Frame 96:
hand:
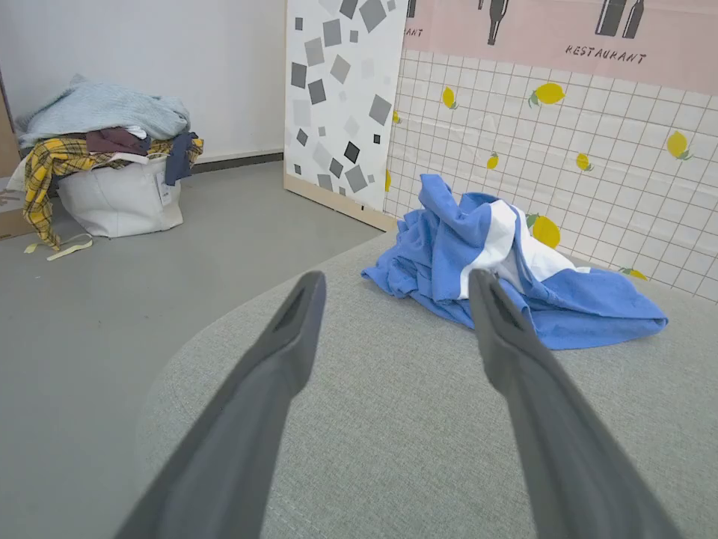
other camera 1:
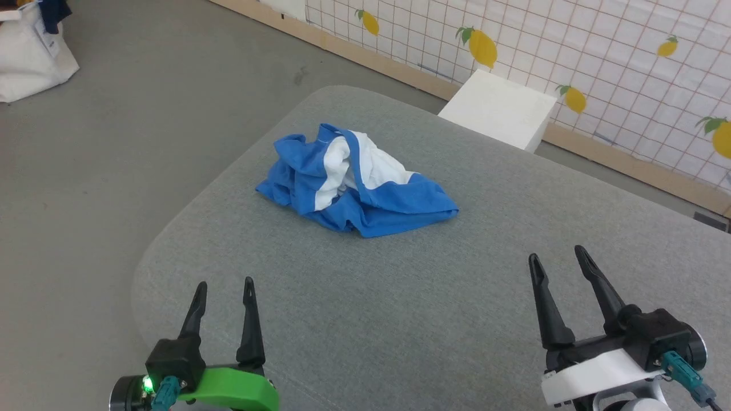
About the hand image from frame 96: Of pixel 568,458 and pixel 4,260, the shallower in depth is pixel 568,458.
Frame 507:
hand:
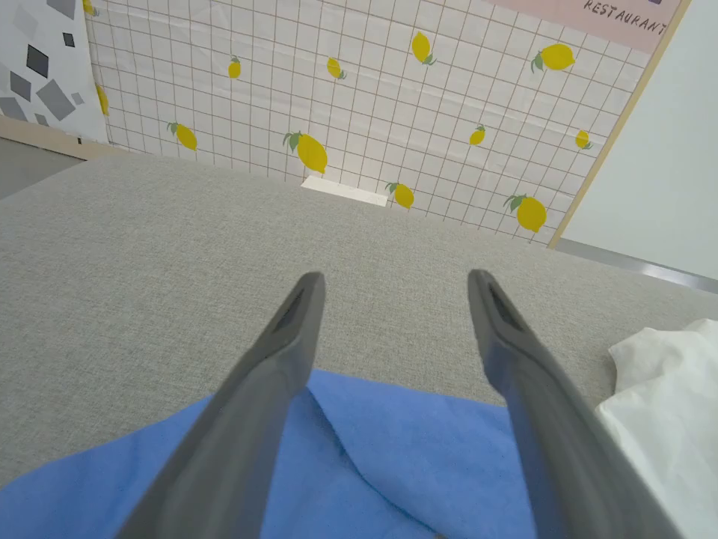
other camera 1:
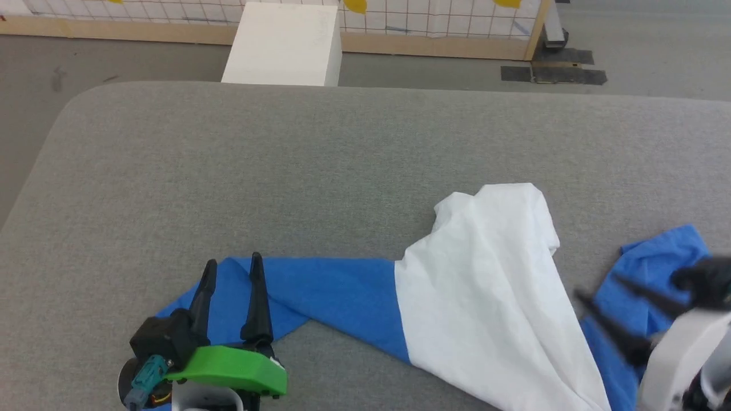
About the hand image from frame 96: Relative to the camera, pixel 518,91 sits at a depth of 93.5 cm.
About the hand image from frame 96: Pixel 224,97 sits 168.6 cm from the camera.
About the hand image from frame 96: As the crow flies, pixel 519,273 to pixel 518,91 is 80.1 cm.
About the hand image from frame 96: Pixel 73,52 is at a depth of 122.9 cm.
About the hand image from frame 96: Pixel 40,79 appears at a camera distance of 120.0 cm.
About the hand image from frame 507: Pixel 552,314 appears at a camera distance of 33.7 cm.
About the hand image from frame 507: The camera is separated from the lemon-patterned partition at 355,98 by 85.2 cm.
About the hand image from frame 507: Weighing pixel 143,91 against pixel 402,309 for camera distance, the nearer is pixel 402,309.
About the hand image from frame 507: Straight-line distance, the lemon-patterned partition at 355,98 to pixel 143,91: 54.9 cm.
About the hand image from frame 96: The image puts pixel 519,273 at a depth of 35.2 cm.
